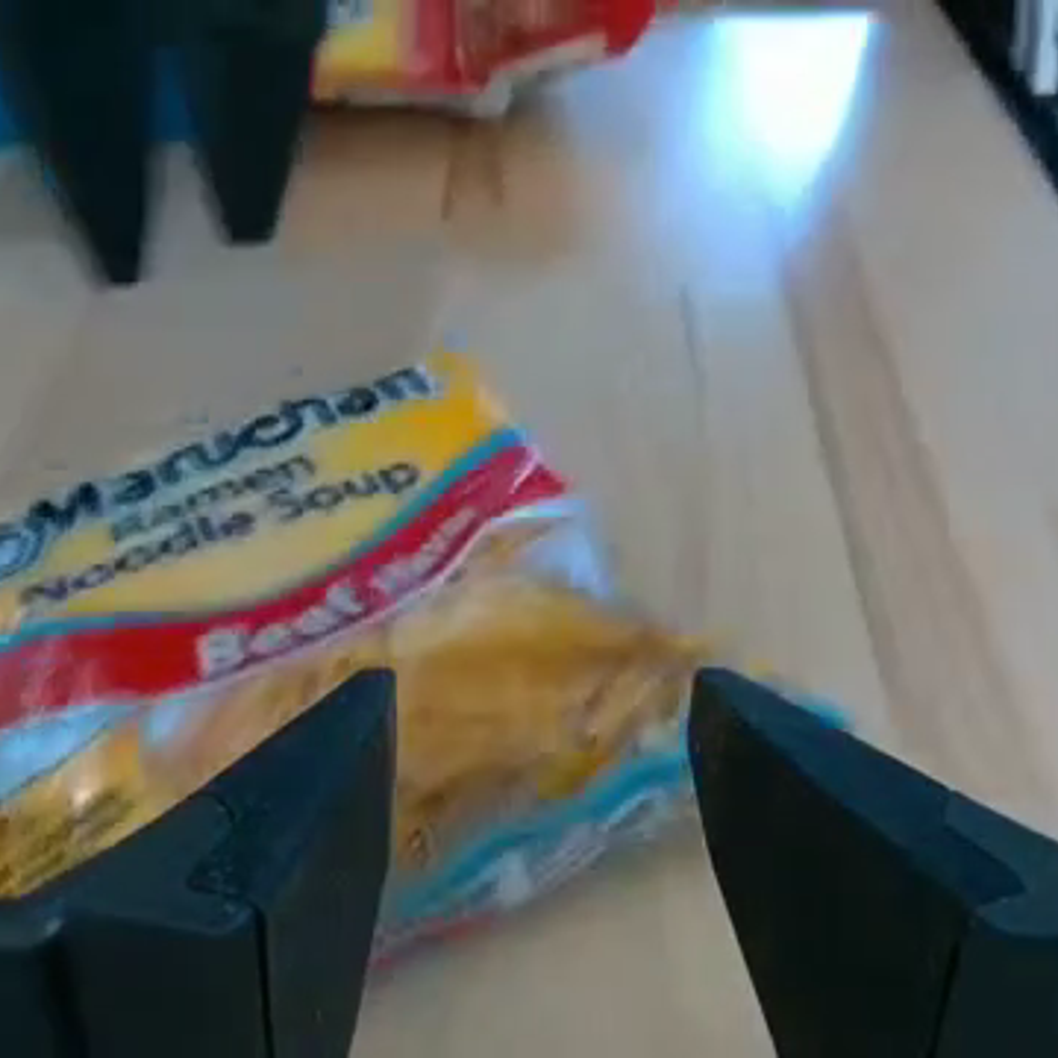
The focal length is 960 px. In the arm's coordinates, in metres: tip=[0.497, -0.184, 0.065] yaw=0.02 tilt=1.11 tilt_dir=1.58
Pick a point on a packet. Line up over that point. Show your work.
Packet: at (86, 648)
Spot straight below the gripper: (516, 872)
Offset right in the image ≈ -0.068 m
Offset up in the image ≈ 0.031 m
Image right, in the arm's axes = (cos(yaw), sin(yaw)) = (cos(0.02), sin(0.02)) = (1.000, 0.020)
Image up, in the arm's axes = (-sin(yaw), cos(yaw)) = (-0.020, 1.000)
Move = offset right × image right + offset up × image up = -0.068 × (1.000, 0.020) + 0.031 × (-0.020, 1.000) = (-0.069, 0.030) m
Target = tip + move = (0.497, -0.184) + (-0.069, 0.030) = (0.428, -0.154) m
Distance to move = √((-0.069)² + 0.030²) = 0.075 m
Lined up before moving (within 0.02 m)? 0.075 ≥ 0.02, so no
